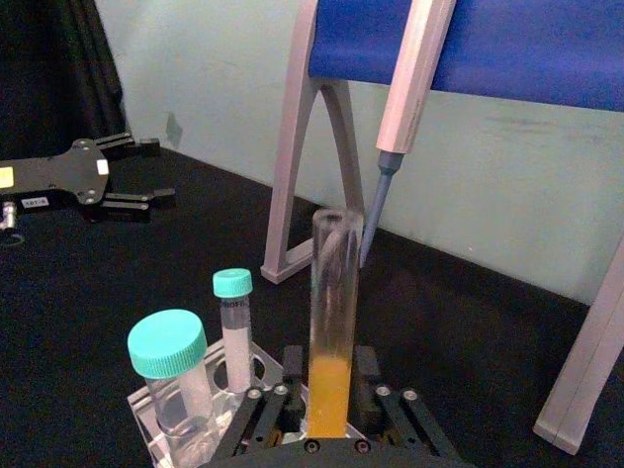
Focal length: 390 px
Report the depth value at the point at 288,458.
I'd estimate 9.5 centimetres.
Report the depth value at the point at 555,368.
I'd estimate 30.8 centimetres.
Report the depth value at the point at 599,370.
I'd estimate 22.9 centimetres.
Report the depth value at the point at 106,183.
I'd estimate 33.6 centimetres.
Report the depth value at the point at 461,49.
I'd estimate 25.5 centimetres.
